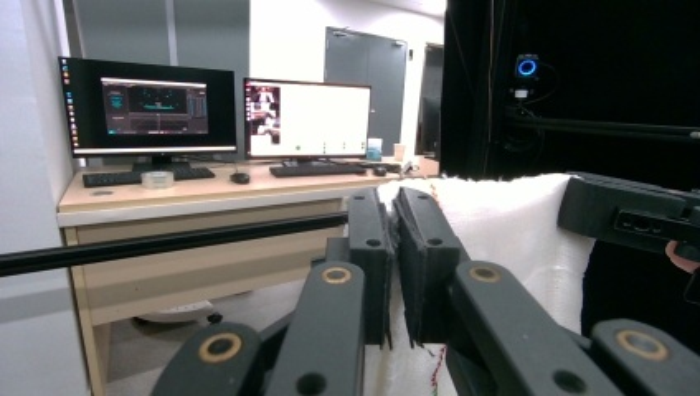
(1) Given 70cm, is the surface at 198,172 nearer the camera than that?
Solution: No.
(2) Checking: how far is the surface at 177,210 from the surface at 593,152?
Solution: It comes to 138.3cm.
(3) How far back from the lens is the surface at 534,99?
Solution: It's 133.7cm away.
